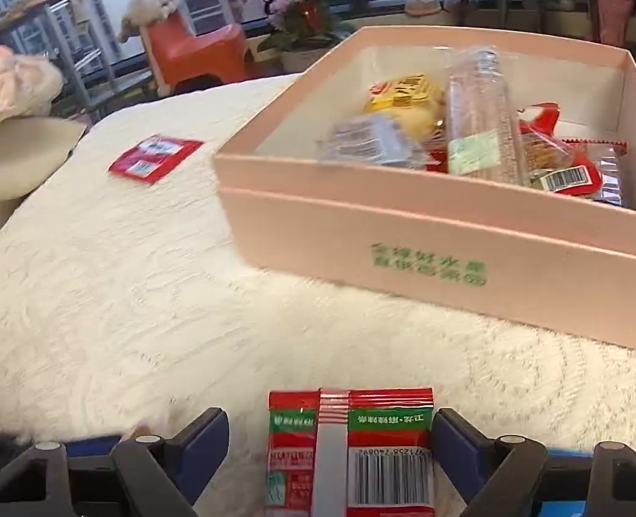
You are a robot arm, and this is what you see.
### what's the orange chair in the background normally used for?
it's normally used for sitting on.

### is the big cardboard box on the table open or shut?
open at the top

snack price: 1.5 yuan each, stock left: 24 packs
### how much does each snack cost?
each snack costs 1.5 yuan.

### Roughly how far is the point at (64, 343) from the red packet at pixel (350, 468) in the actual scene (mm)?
180

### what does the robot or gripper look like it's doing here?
picking up a snack packet

